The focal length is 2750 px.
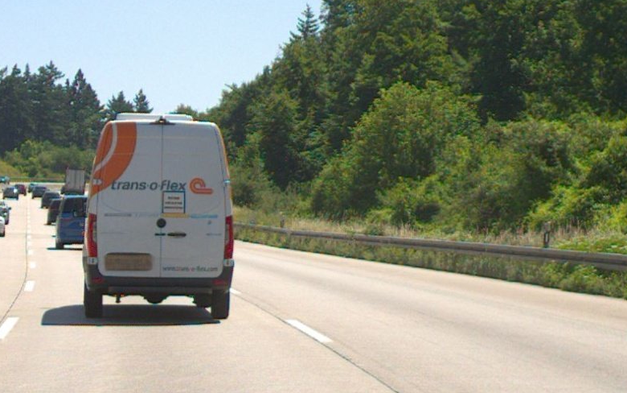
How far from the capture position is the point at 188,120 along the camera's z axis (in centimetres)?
3459

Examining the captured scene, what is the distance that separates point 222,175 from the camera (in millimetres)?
34599

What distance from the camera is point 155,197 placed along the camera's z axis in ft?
113

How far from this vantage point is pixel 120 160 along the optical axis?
34434 millimetres

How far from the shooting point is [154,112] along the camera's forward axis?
126 ft

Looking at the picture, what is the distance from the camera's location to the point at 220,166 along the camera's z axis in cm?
3461

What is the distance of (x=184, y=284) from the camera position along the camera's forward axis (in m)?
34.5

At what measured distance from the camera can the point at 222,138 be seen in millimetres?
34651

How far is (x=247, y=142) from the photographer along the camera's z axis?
3465 centimetres
